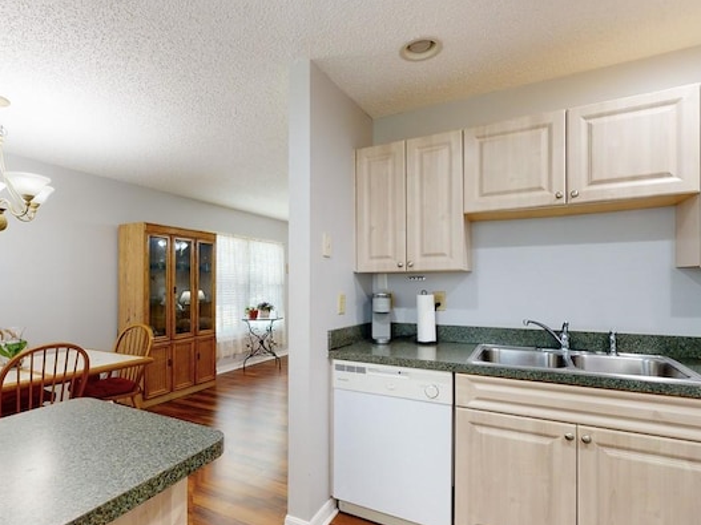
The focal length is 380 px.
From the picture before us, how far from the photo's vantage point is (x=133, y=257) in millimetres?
3891

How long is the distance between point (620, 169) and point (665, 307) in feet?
2.44

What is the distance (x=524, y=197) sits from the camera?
193cm

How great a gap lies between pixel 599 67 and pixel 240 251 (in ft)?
15.5

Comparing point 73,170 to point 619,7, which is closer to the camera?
point 619,7

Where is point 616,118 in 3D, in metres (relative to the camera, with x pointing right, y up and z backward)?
(1.21, 0.65, -1.77)

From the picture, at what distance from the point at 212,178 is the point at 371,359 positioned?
9.81ft

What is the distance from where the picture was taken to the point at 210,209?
5211 mm

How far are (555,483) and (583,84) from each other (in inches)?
78.1

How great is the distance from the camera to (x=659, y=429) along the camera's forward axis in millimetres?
1393

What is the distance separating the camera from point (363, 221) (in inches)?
90.0

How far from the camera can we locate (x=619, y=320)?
199cm

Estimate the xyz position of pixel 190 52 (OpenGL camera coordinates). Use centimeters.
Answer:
(-78, 102, -183)

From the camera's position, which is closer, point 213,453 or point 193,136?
point 213,453

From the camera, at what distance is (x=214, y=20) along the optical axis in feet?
5.28

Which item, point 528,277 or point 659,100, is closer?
point 659,100

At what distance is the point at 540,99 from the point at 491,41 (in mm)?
567

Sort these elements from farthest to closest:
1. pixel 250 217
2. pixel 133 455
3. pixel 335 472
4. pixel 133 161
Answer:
1. pixel 250 217
2. pixel 133 161
3. pixel 335 472
4. pixel 133 455

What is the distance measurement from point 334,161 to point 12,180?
1819 millimetres

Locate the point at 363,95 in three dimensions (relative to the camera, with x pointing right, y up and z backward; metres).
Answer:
(0.08, 1.00, -2.27)

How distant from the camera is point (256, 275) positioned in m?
5.95

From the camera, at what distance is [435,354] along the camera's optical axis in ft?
6.28

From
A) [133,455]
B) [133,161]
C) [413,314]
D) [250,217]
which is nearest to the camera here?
[133,455]
